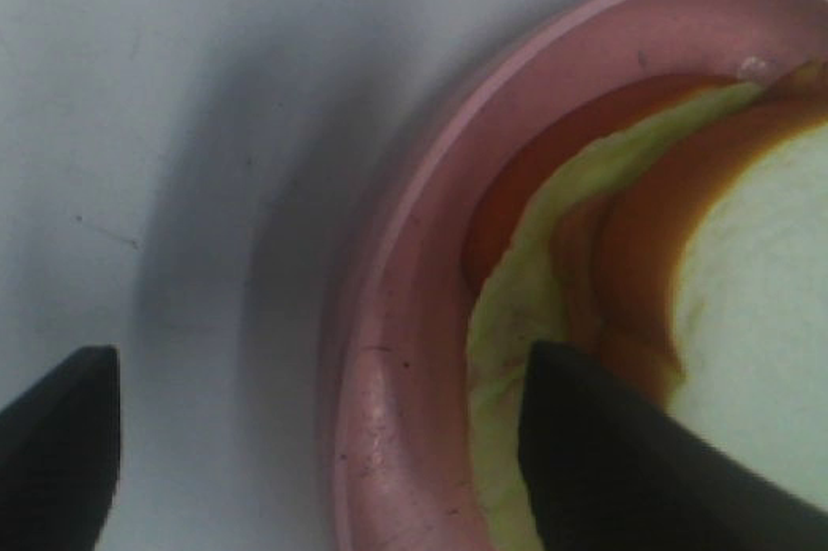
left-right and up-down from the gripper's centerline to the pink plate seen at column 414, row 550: Right by 0.9 in, then down by 3.1 in
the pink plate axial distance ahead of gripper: 2.0 in
